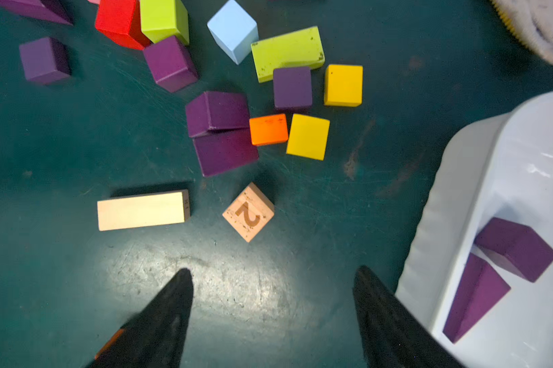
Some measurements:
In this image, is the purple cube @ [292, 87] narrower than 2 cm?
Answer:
no
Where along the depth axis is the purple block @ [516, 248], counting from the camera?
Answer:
17.2 cm
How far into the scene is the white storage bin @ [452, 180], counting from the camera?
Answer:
17.2 cm
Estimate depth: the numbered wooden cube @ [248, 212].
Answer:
17.9 cm
